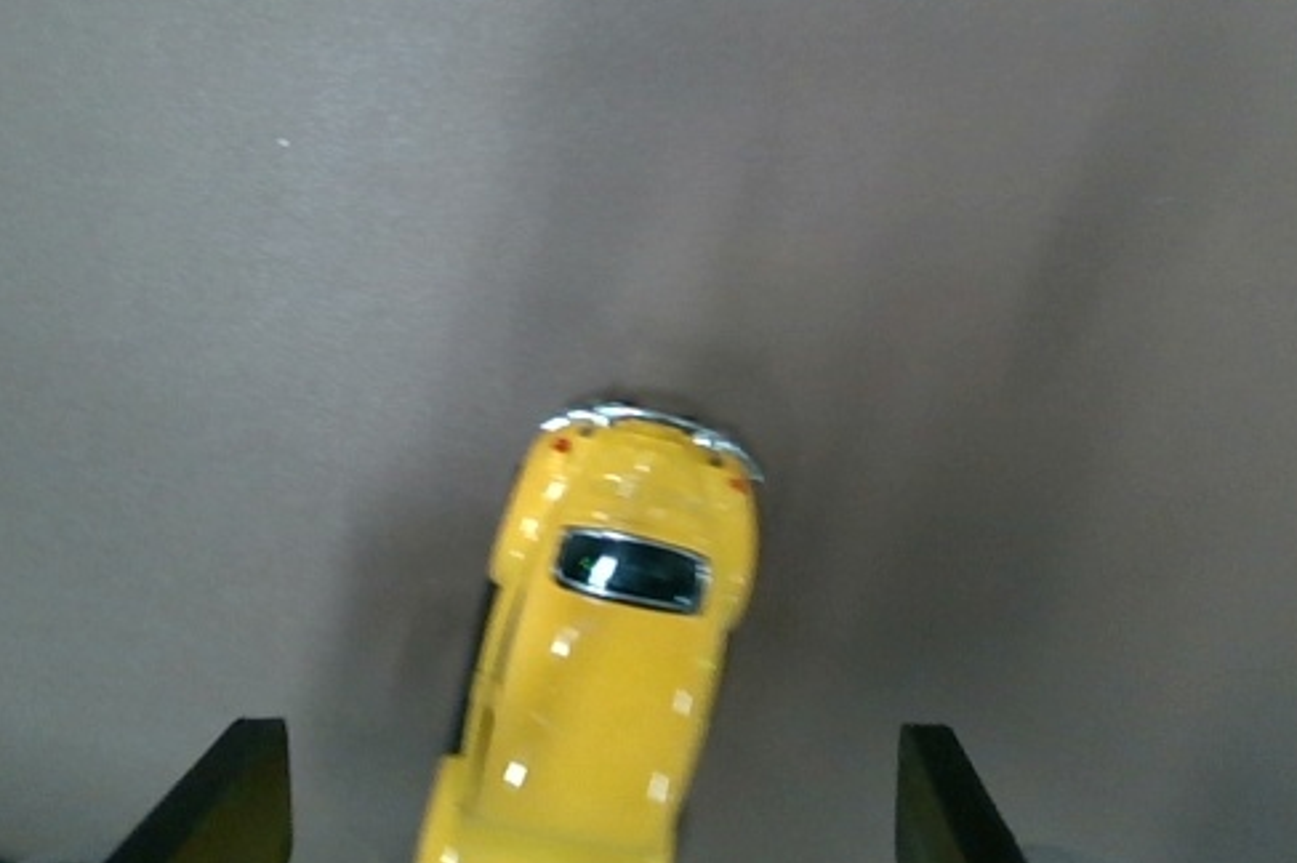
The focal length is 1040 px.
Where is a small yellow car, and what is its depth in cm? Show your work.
Location: (621, 563)
Edge pixels: (479, 655), (709, 714)
Apparent size = sqrt((709 - 479)^2 + (714 - 655)^2) = 237 px
True size: about 4.0 cm
Distance from the camera = focal length * true size / apparent size = 1040 * 4.0 / 237 = 17.6 cm
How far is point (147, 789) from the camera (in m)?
0.203
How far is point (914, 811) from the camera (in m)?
0.139
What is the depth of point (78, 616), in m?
0.196
